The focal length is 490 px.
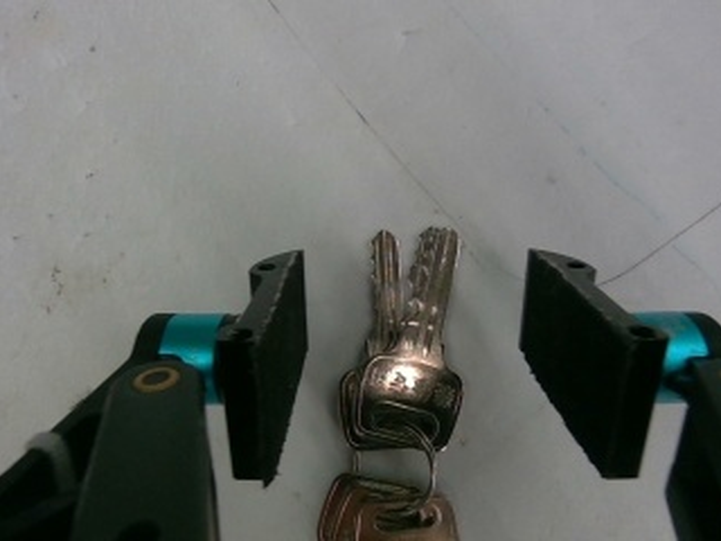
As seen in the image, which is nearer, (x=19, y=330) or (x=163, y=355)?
(x=163, y=355)

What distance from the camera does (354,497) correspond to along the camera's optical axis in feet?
0.366

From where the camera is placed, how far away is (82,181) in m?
0.131

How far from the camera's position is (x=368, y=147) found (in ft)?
0.410

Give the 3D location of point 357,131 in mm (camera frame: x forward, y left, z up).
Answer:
(126, 1, 36)

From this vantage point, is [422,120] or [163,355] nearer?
[163,355]

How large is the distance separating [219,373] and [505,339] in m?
0.072

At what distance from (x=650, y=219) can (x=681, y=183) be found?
0.038 feet

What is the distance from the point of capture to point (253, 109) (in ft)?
0.422

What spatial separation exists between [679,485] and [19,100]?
0.172m

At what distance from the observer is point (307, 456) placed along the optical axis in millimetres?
119

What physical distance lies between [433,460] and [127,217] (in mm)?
99

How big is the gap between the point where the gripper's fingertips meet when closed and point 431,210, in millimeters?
24

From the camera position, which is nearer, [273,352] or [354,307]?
[273,352]

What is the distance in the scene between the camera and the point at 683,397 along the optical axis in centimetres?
6.9

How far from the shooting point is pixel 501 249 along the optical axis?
119 mm

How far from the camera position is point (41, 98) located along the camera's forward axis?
0.442 ft

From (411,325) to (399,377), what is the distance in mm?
12

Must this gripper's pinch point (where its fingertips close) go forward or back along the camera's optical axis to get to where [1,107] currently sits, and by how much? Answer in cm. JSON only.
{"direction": "forward", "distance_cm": 2.3}

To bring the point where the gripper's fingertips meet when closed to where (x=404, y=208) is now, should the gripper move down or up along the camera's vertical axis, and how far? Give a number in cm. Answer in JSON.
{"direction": "up", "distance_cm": 2.2}

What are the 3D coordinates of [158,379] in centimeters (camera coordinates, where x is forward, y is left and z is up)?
(6.6, 2.7, -1.5)

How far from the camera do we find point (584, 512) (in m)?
0.112

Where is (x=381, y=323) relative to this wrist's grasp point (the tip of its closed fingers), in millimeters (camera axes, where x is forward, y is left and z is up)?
(6, 5, -6)

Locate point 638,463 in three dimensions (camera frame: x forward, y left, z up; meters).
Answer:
(0.070, -0.040, -0.028)

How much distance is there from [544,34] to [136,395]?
0.123 meters
